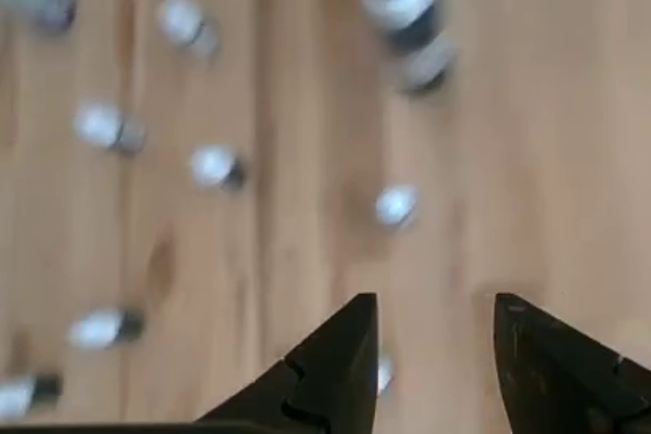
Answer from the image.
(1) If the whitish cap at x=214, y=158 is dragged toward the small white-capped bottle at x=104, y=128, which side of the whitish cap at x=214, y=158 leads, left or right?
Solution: left
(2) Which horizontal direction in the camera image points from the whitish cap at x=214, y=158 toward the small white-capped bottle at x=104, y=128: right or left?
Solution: left
